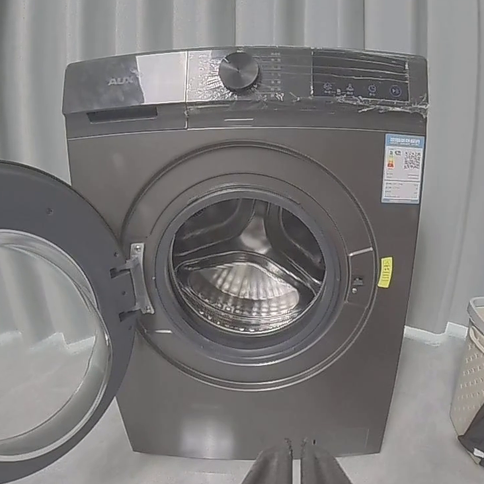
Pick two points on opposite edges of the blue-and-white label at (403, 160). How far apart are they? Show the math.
True span ~ 11.1 cm
Endpoints: (400, 203), (405, 135)
Apparent span = sqrt((405 - 400)**2 + (203 - 135)**2) = 68 px
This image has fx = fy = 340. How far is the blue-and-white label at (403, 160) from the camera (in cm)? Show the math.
Depth = focal length * true span / apparent span = 340 * 11.1 / 68 = 55.5 cm
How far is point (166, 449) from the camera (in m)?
0.718
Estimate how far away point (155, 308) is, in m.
0.606
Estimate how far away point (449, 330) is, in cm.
129.1
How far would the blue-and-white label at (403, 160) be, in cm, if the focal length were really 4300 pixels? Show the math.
Depth = focal length * true span / apparent span = 4300 * 11.1 / 68 = 701.9 cm
